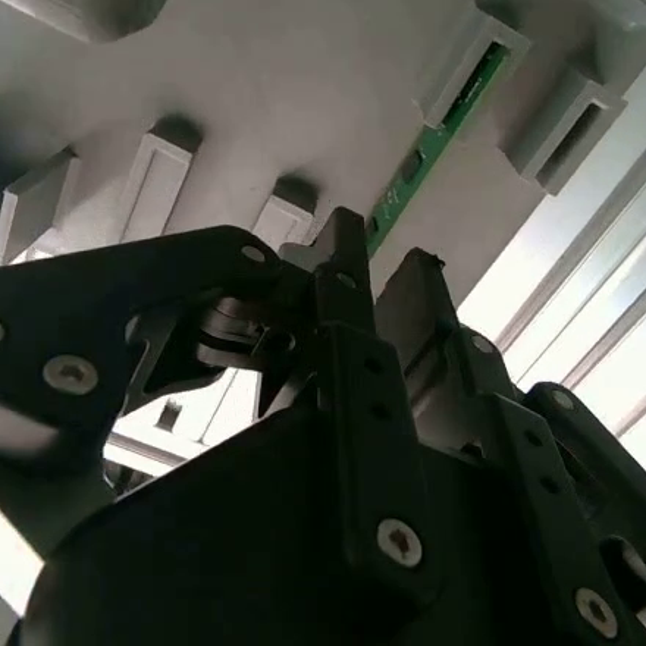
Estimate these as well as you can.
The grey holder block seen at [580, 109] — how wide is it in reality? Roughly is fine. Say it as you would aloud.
twenty-two millimetres
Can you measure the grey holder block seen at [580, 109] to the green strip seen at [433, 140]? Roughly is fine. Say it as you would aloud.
forty-five millimetres
